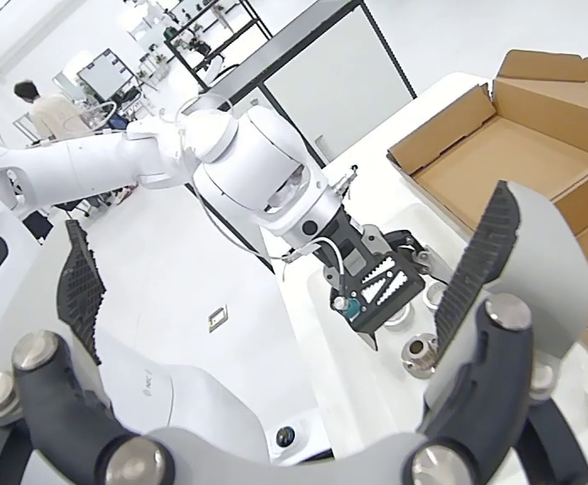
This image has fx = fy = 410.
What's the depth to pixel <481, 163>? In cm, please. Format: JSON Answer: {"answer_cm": 66.5}
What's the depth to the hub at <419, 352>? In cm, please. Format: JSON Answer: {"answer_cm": 51.1}
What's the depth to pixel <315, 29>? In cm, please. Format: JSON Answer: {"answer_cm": 103.3}
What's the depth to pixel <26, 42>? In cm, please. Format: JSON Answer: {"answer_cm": 531.0}
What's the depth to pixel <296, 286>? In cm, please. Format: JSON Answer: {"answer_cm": 75.6}
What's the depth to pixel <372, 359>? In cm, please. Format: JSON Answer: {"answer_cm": 55.7}
